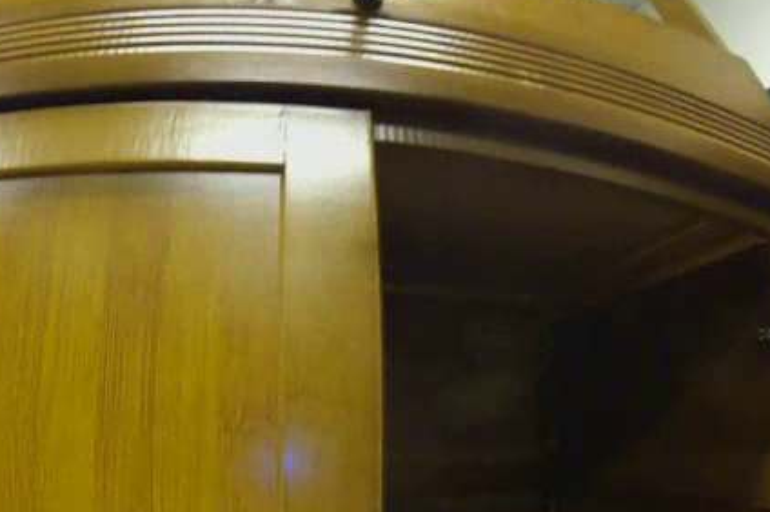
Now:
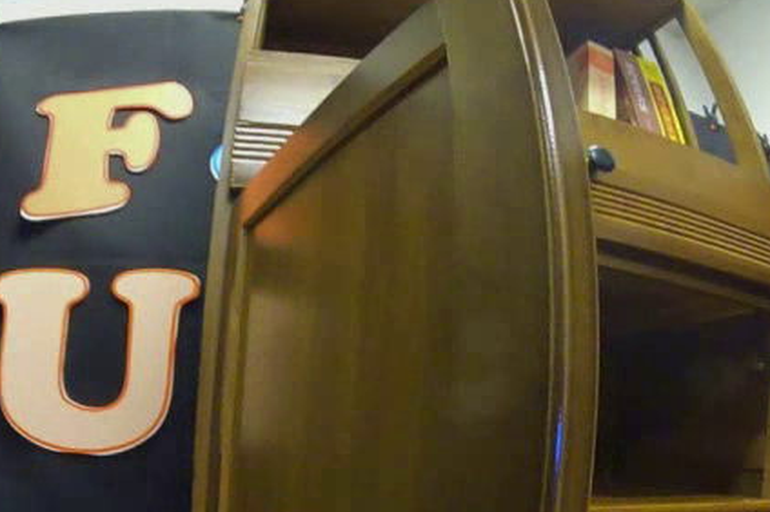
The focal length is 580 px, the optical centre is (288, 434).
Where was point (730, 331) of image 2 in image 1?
[719, 279]
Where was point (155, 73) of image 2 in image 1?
out of view
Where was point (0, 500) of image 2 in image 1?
out of view
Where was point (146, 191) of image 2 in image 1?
out of view
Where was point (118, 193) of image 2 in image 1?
out of view
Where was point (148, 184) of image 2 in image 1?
out of view
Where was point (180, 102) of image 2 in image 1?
hidden
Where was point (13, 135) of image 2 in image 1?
out of view
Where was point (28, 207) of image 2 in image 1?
out of view
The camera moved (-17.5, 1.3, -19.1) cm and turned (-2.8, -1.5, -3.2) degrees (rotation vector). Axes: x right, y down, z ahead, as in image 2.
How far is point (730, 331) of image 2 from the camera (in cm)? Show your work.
Match in image 1: (719, 279)
Lens distortion: too large to triangulate
Estimated depth: about 47.5 cm
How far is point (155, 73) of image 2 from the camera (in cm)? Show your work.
Match in image 1: out of view, so can't triangulate
Estimated depth: about 83.3 cm
